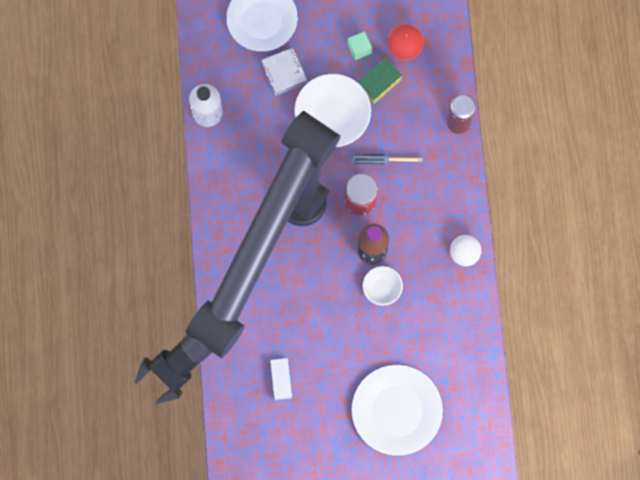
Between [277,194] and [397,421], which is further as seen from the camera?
[397,421]

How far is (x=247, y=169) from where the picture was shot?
3841mm

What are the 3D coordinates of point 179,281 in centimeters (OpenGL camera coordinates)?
(-36.3, -10.7, -450.6)

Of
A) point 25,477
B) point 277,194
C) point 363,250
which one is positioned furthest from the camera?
point 25,477

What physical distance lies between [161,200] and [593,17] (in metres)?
1.25

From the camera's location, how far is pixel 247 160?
12.618ft

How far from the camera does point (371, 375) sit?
146.51 inches

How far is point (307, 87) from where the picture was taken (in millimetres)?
3843

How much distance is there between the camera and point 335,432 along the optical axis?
12.185 ft

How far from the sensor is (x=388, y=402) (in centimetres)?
372.4

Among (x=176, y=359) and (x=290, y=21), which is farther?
(x=290, y=21)

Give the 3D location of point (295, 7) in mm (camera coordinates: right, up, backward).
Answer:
(-55, 520, -3902)

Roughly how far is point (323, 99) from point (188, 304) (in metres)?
0.86

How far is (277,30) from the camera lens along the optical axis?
390.8cm

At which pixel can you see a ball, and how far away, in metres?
[465, 250], 3.734 metres

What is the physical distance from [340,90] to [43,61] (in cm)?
110.5

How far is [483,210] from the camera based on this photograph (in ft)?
12.54

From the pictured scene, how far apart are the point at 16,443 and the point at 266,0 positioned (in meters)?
1.33
